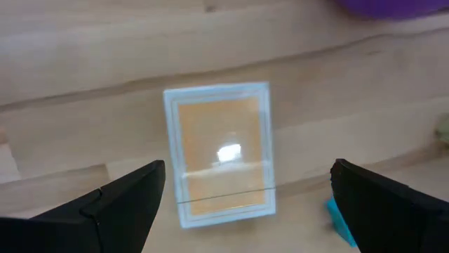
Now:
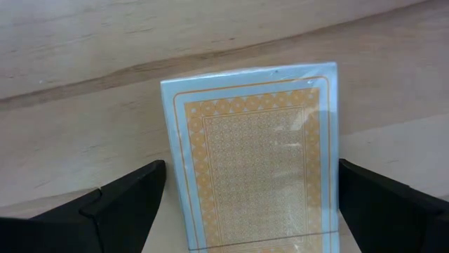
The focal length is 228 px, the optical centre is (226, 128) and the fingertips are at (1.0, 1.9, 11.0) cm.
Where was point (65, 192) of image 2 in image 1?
[88, 165]
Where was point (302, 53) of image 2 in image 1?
[250, 76]
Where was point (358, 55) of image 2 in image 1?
[284, 79]
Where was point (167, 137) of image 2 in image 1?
[166, 127]
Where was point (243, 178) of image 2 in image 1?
[214, 153]
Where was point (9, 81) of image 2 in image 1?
[49, 86]
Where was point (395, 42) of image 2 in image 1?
[305, 73]
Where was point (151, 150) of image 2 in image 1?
[154, 134]
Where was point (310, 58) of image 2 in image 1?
[254, 79]
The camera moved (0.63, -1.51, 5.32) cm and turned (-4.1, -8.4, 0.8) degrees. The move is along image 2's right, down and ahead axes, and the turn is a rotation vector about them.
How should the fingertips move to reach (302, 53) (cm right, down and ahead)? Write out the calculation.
Match in image 1: (250, 76)
Lens distortion: small
Without the rotation = (250, 76) rotated by (4.1, 8.4, -0.8) degrees = (285, 56)
Parallax in x = 285 - 302 = -17 px
Pixels from centre = 285 - 226 = 59 px
Depth = (focal length * move right - pixels from centre * move ahead) / parallax = (228 * 0.63 - 59 * 5.32) / (-17) = (143.64 - 313.88) / (-17) = -170.24 / (-17) = 10.0 cm
Right of the camera = (x - centre x) * depth / focal length = (302 - 226) * 10.0 / 228 = 3.3 cm
Down from the camera = (y - centre y) * depth / focal length = (53 - 128) * 10.0 / 228 = -3.3 cm
From the fingertips = (right, down, depth) - fingertips = (3.3, -3.3, 10.0) - (1.0, 1.9, 11.0) = (2.3, -5.2, -1.0) cm
Between the fingers? no
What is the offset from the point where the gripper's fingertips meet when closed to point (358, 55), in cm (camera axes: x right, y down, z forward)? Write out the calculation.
Match in image 1: (284, 79)
Lens distortion: small
Without the rotation = (284, 79) rotated by (4.1, 8.4, -0.8) degrees = (322, 58)
Parallax in x = 322 - 358 = -36 px
Pixels from centre = 322 - 226 = 96 px
Depth = (focal length * move right - pixels from centre * move ahead) / parallax = (228 * 0.63 - 96 * 5.32) / (-36) = (143.64 - 510.72) / (-36) = -367.08 / (-36) = 10.2 cm
Right of the camera = (x - centre x) * depth / focal length = (358 - 226) * 10.2 / 228 = 5.9 cm
Down from the camera = (y - centre y) * depth / focal length = (55 - 128) * 10.2 / 228 = -3.3 cm
From the fingertips = (right, down, depth) - fingertips = (5.9, -3.3, 10.2) - (1.0, 1.9, 11.0) = (4.9, -5.2, -0.8) cm
Between the fingers? no
